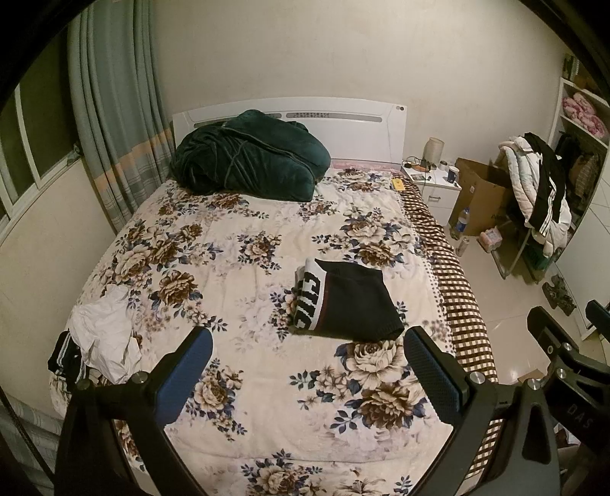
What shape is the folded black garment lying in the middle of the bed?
Roughly rectangular
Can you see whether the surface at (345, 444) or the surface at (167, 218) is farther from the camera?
The surface at (167, 218).
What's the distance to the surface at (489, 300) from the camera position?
51.5 in.
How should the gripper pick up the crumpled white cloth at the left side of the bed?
Pinch a raised fold and lift slowly
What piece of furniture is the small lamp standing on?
The small lamp is on the white bedside cabinet.
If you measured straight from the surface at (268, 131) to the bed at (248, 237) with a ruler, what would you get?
27.2 in.
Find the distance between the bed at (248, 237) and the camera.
36.9 in.
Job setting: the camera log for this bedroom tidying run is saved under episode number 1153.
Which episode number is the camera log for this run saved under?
The camera log is saved under episode number 1153.
